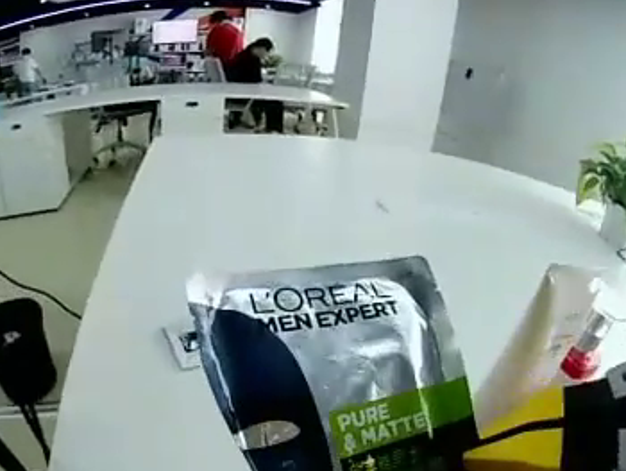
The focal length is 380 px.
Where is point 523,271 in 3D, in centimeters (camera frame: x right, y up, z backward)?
(35.7, -3.8, -57.1)

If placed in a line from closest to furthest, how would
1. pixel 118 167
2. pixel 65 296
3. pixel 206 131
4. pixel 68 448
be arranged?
pixel 68 448, pixel 65 296, pixel 206 131, pixel 118 167

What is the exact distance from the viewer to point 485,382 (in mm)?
179

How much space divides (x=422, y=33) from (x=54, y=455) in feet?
10.39

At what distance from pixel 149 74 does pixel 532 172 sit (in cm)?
439.3

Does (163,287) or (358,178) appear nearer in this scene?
(163,287)

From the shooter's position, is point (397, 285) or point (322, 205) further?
point (322, 205)

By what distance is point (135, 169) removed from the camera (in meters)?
3.14

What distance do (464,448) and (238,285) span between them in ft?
0.38

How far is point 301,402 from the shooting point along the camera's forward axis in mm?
124

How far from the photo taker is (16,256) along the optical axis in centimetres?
170.7

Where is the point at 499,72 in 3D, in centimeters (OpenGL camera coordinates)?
(165.3, 153.2, -284.7)

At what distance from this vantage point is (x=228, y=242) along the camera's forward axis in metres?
0.49

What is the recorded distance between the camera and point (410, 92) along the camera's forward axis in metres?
2.81

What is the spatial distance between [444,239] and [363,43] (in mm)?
2535

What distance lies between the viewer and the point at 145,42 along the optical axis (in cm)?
423.1

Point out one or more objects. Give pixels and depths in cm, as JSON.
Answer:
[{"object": "white table", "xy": [208, 239], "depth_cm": 49.5}]

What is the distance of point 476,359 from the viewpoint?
0.35 m
